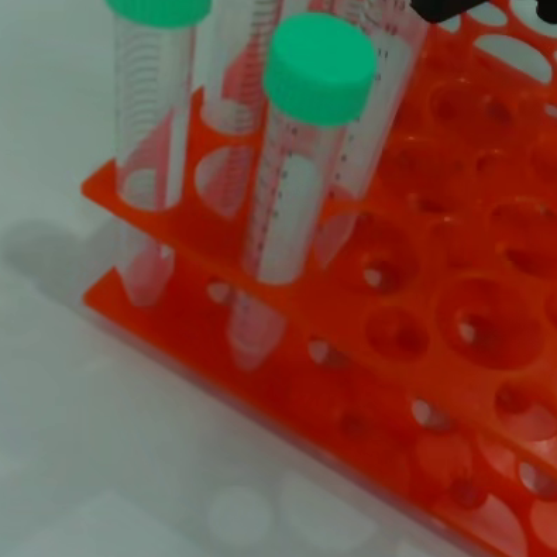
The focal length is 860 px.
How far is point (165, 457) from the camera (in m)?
0.217
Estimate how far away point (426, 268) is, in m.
0.206
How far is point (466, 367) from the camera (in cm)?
18.9
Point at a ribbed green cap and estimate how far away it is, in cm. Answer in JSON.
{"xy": [320, 64], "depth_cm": 14.3}
